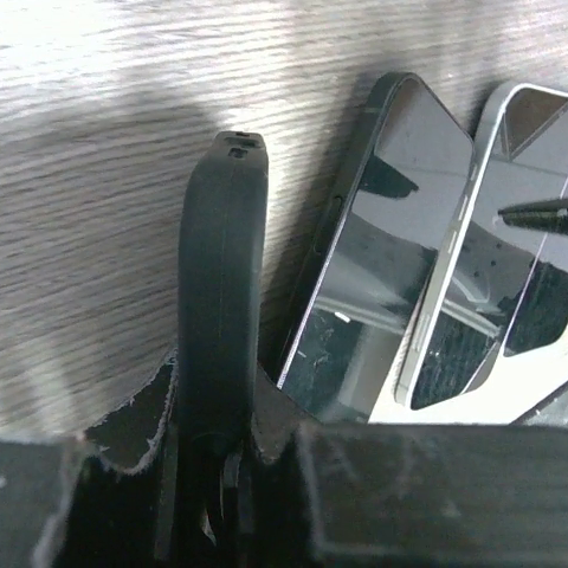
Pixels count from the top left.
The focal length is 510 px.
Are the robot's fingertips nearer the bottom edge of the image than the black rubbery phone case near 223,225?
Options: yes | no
yes

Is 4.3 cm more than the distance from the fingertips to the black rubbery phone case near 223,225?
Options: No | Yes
No

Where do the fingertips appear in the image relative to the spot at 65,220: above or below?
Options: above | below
below

